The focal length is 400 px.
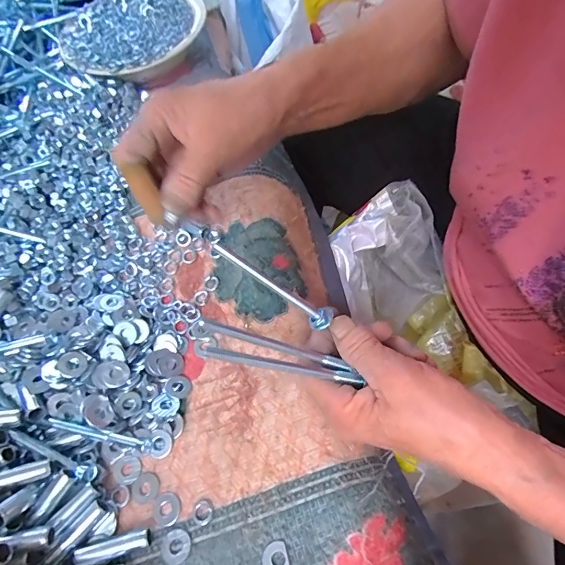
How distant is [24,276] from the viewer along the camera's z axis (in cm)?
32.9

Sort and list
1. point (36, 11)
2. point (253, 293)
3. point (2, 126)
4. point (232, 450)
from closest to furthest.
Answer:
point (232, 450) < point (253, 293) < point (2, 126) < point (36, 11)

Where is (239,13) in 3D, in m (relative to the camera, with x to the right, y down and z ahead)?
(-0.086, -0.531, 0.835)

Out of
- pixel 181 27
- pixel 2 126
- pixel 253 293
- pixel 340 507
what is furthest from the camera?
pixel 181 27

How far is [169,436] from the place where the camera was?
0.26 metres

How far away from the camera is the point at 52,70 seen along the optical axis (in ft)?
1.53

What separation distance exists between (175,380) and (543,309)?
0.854 feet

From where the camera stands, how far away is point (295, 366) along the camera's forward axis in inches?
9.05

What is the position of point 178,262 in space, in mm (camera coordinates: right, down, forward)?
(-91, -16, 346)

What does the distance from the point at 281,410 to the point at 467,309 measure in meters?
0.19

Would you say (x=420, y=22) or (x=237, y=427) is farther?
(x=420, y=22)

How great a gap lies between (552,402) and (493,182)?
6.84 inches

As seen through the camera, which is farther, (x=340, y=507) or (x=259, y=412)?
(x=259, y=412)

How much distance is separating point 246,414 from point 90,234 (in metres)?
0.23

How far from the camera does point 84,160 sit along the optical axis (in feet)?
1.34

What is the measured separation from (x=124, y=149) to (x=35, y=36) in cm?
39.7

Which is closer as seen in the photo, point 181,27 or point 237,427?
point 237,427

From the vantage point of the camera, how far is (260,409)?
0.26 metres

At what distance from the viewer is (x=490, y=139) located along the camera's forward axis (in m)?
0.26

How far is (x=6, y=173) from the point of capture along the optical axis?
1.307ft

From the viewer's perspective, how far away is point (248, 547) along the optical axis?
220mm

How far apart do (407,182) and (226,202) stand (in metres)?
0.21

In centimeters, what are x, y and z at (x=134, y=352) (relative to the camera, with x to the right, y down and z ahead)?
(-11.0, 5.3, 29.0)
